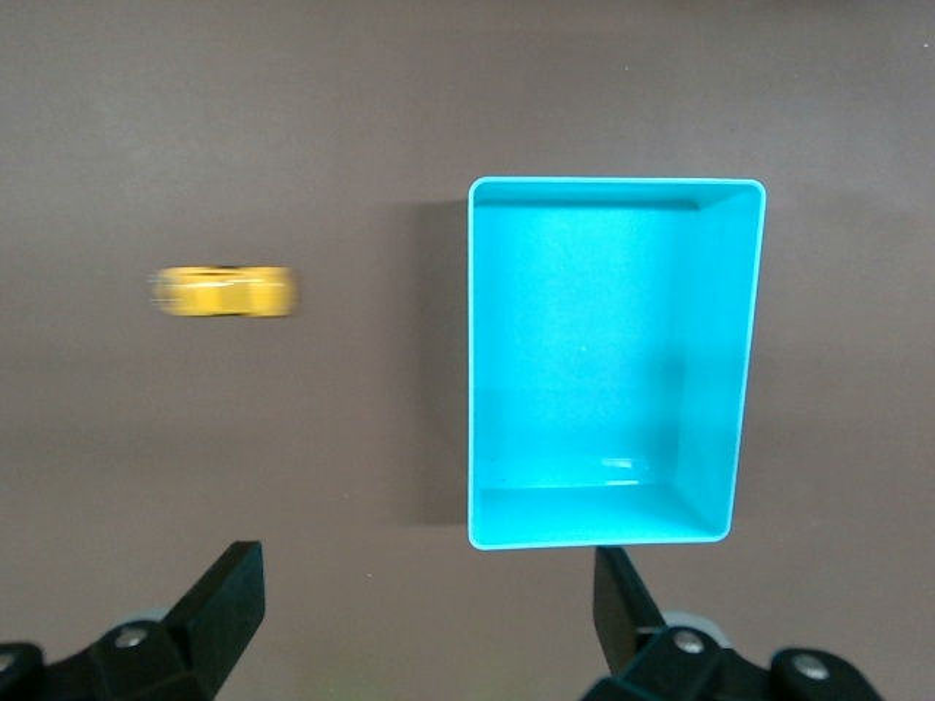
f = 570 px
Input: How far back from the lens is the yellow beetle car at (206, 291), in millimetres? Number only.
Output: 546
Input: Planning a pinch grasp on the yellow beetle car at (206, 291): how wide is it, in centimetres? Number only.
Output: 4.7
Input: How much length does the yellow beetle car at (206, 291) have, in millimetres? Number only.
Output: 136
